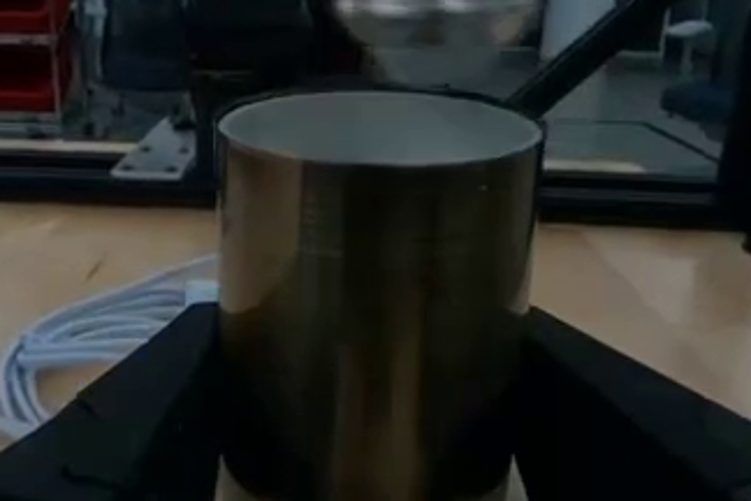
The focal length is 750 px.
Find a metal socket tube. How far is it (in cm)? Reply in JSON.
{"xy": [381, 179], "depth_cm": 7.5}
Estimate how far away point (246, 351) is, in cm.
8.9
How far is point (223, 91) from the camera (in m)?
0.51
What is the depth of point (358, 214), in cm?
7.6
